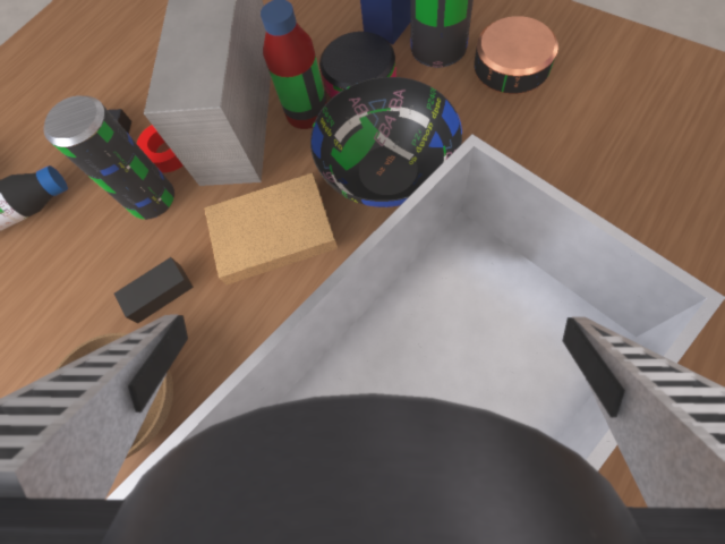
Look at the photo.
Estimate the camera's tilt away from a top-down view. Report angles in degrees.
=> 23
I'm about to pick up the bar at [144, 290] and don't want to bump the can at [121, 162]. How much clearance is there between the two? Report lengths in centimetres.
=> 6.4
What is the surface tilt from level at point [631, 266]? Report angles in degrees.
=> 90
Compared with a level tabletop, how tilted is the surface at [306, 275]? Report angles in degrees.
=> 0
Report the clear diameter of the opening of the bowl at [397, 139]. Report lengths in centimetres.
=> 14.2
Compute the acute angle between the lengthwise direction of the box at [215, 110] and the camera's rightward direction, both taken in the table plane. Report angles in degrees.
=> 90
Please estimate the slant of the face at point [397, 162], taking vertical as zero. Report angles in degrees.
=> 90
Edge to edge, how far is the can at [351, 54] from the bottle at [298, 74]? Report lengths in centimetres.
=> 0.6
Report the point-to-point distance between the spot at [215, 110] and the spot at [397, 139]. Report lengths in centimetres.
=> 19.2
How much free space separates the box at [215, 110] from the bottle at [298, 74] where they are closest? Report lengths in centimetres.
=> 2.1
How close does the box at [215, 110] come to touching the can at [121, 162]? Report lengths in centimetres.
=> 2.7
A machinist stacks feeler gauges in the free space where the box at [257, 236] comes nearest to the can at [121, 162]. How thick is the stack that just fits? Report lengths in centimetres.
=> 4.9
